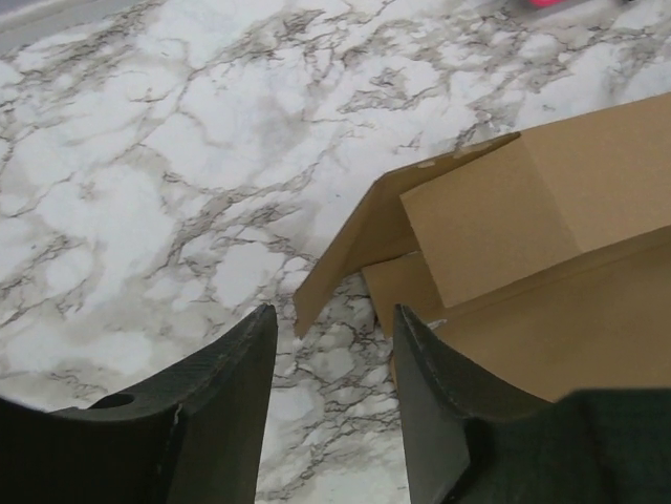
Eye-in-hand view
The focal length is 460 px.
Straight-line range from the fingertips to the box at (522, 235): 0.09 meters.
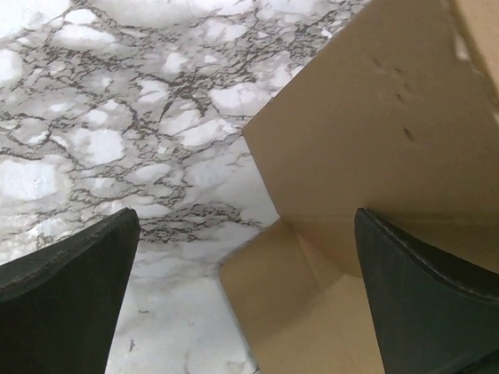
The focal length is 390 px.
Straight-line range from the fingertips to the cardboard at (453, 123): 0.08 meters.
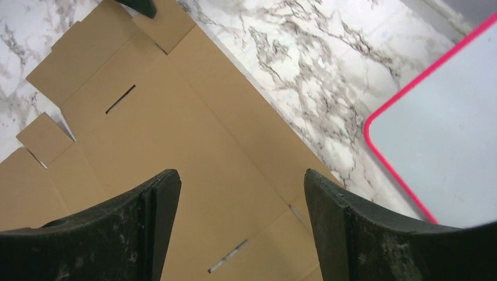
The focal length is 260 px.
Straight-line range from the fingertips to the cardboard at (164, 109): 0.24 meters.
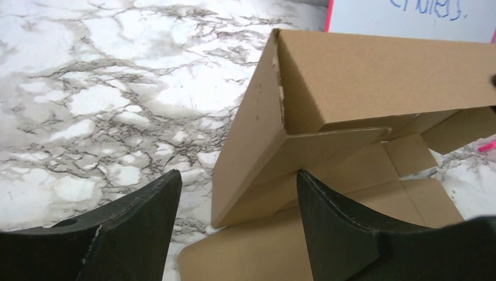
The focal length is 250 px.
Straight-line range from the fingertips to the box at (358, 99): 0.08 meters.
